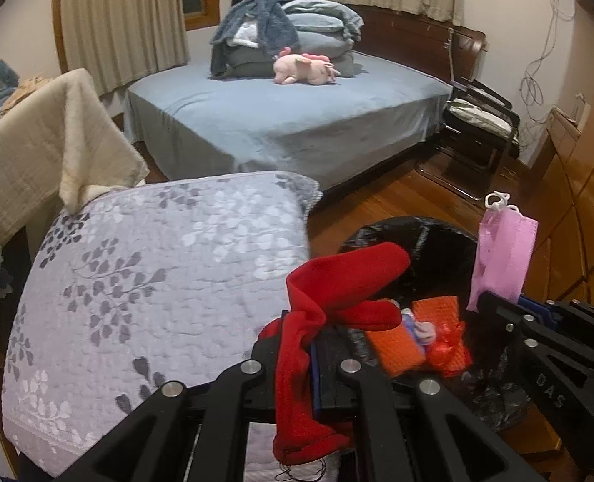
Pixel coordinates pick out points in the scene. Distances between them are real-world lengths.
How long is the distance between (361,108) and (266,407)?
3.483 ft

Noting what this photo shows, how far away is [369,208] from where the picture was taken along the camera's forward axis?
1.161 m

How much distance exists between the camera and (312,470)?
0.182 m

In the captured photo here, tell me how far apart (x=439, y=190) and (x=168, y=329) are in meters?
1.476

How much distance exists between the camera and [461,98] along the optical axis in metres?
1.430

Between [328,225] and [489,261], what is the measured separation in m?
0.935

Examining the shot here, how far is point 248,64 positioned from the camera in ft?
3.846

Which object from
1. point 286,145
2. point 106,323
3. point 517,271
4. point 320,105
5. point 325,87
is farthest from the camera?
point 325,87

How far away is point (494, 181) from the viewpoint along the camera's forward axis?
4.692 ft

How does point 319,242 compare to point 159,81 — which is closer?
point 319,242

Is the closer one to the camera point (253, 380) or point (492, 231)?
point (253, 380)

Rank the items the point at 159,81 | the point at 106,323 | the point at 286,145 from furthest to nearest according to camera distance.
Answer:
the point at 159,81
the point at 286,145
the point at 106,323

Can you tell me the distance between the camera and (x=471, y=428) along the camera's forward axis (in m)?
0.042

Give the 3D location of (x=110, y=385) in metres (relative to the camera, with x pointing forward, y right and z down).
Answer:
(0.219, -0.239, 0.180)

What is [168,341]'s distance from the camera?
26.9 centimetres

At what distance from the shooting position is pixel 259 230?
382mm

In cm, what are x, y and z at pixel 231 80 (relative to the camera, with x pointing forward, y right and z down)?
(117.3, -35.9, -89.0)

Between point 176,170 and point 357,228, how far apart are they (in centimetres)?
89.4

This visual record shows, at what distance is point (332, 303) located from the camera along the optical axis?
0.111m

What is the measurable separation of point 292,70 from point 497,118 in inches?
46.26

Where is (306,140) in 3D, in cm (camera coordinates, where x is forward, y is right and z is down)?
(78.0, 3.0, -32.3)

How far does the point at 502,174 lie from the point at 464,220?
3.149 feet

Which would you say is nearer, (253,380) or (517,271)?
(253,380)
